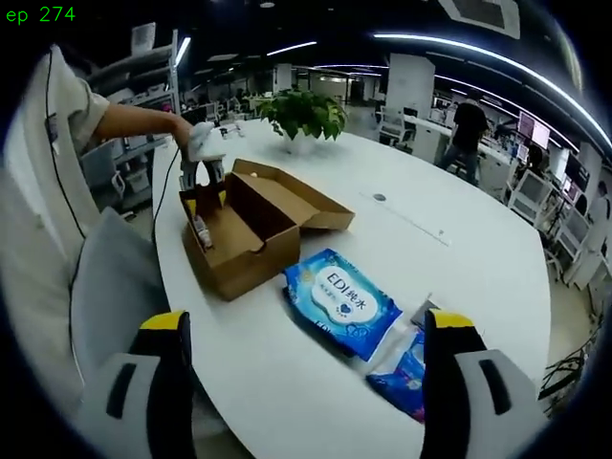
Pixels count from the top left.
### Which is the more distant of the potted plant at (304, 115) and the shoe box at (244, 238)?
the potted plant

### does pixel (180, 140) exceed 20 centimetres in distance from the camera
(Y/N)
Y

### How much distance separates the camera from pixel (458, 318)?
7.6 centimetres

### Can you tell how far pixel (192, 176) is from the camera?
35.9 centimetres

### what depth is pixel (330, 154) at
86.6 centimetres

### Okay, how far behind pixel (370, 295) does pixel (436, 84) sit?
347.6 centimetres

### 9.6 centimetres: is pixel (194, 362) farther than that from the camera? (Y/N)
Y

